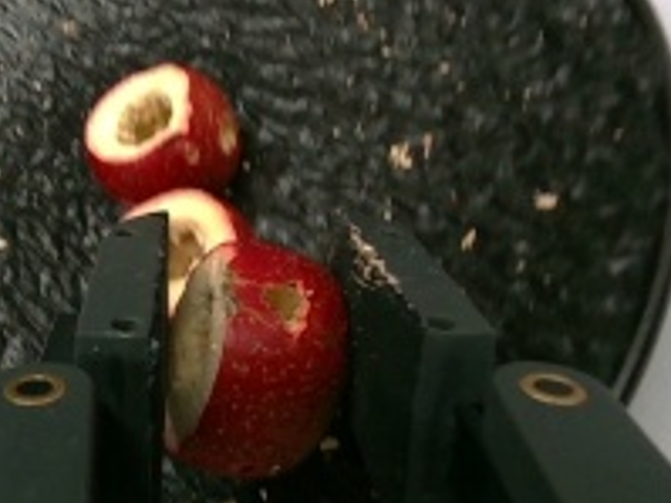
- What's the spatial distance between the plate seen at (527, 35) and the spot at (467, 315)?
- 72mm
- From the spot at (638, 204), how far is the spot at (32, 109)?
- 142mm
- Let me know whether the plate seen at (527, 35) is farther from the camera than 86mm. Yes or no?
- Yes
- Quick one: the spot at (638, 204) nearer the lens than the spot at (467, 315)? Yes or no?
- No
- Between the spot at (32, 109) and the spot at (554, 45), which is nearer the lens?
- The spot at (554, 45)
